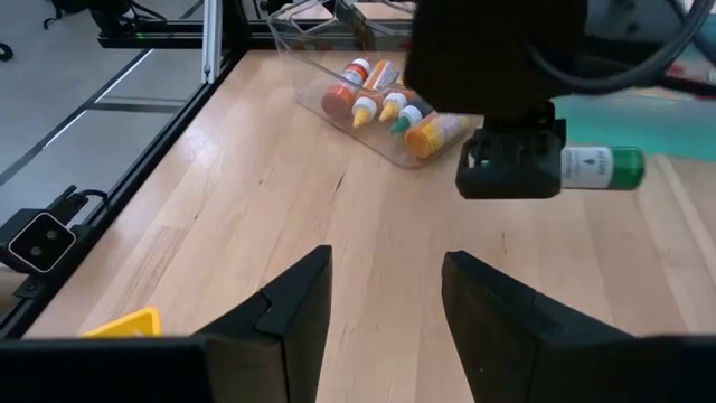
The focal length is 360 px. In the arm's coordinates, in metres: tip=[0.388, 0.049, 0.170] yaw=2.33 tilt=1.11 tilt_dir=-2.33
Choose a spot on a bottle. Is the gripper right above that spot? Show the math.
Bottle: pixel (605, 168)
Where the gripper would land: below the image
Offset right in the image ≈ 0.118 m
Offset up in the image ≈ 0.084 m
Image right, in the arm's axes = (cos(yaw), sin(yaw)) = (cos(2.33), sin(2.33)) = (-0.688, 0.725)
Image up, in the arm's axes = (-sin(yaw), cos(yaw)) = (-0.725, -0.688)
Move = offset right * image right + offset up * image up = 0.118 * (-0.688, 0.725) + 0.084 * (-0.725, -0.688) = (-0.142, 0.028) m
Goal = tip + move = (0.388, 0.049) + (-0.142, 0.028) = (0.246, 0.077) m
Distance to move = sqrt((-0.142)^2 + 0.028^2) = 0.145 m
Lined up (within 0.02 m)? 0.145 >= 0.02, so no
